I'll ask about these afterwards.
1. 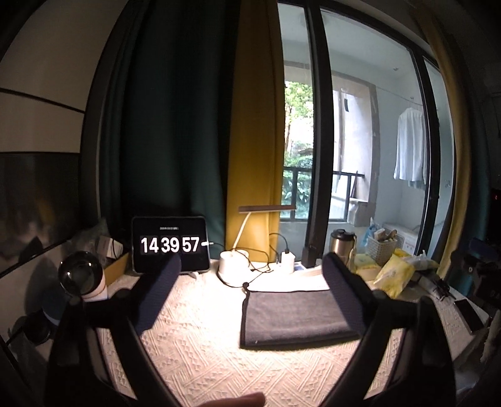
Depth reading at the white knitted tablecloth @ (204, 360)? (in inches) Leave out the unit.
10.1
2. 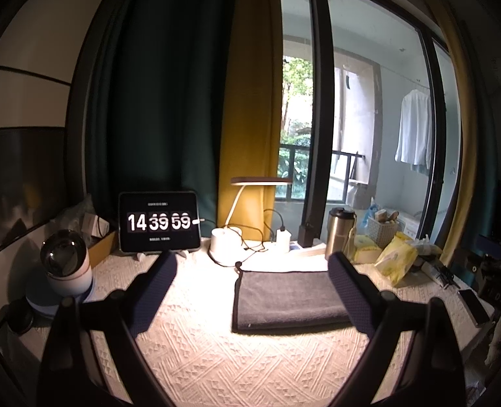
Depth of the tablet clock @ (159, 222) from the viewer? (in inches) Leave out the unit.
21.6
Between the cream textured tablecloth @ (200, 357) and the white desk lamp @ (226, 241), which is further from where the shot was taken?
white desk lamp
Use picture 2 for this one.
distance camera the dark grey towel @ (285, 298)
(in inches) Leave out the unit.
16.0
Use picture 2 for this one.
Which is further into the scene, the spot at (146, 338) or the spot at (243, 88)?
spot at (243, 88)
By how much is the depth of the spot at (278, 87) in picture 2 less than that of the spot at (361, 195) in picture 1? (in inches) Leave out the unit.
69.1
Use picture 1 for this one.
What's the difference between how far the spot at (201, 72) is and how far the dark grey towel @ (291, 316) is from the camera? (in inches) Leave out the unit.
4.0
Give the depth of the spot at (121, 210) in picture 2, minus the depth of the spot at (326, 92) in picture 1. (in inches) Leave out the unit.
-6.4
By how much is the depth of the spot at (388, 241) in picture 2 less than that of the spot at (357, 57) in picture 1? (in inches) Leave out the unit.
43.8
